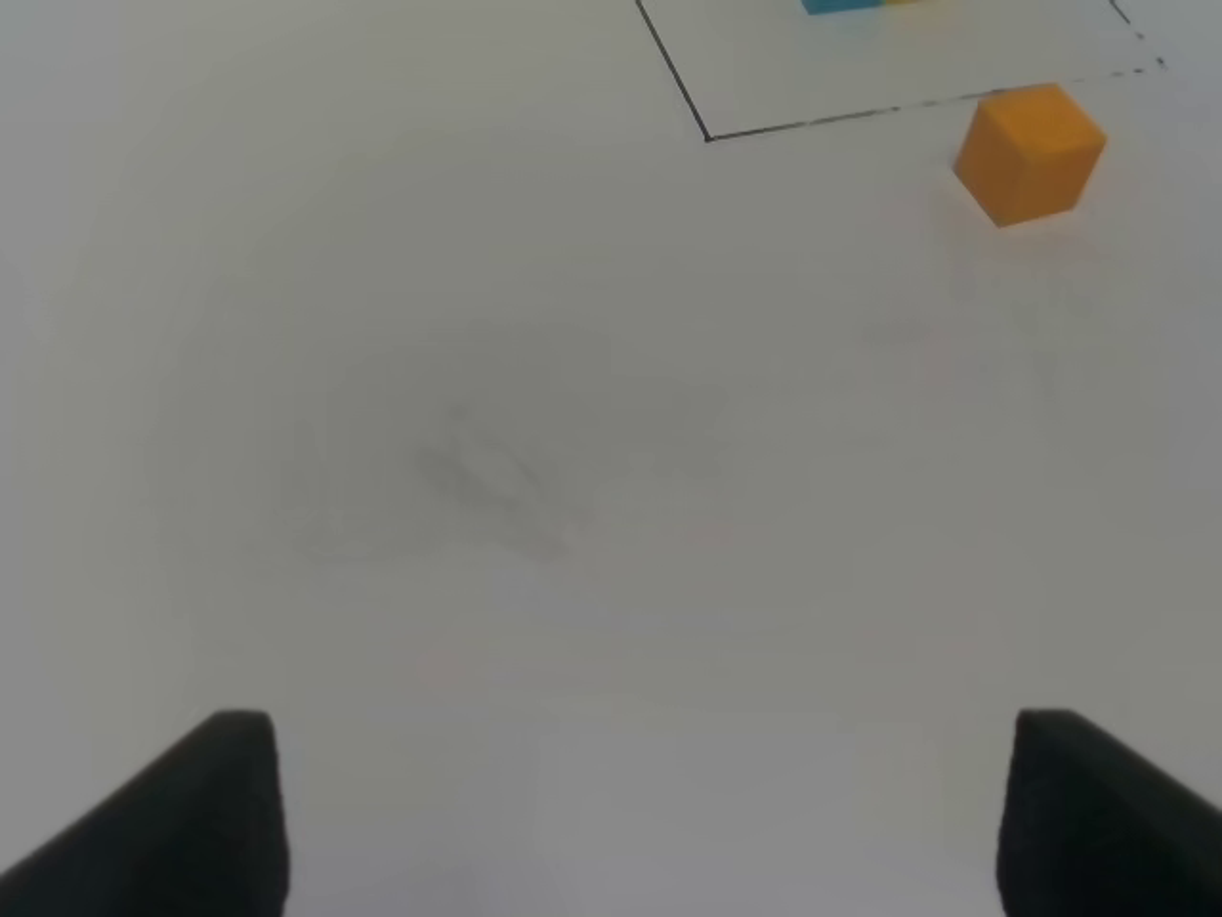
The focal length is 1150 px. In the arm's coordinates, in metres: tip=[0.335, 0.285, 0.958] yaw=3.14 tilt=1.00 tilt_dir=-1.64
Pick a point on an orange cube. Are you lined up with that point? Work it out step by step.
Orange cube: pixel (1033, 148)
Spot straight below the gripper: below the picture
Error right in the picture ≈ 0.184 m
Error up in the picture ≈ 0.324 m
Picture right, in the arm's axes = (cos(yaw), sin(yaw)) = (cos(3.14), sin(3.14)) = (-1.000, 0.002)
Picture up, in the arm's axes = (-sin(yaw), cos(yaw)) = (-0.002, -1.000)
Move = error right × picture right + error up × picture up = 0.184 × (-1.000, 0.002) + 0.324 × (-0.002, -1.000) = (-0.185, -0.324) m
New position = tip + move = (0.335, 0.285) + (-0.185, -0.324) = (0.150, -0.039) m
Distance to move = √((-0.185)² + (-0.324)²) = 0.373 m
Lined up (within 0.02 m)? 0.373 ≥ 0.02, so no
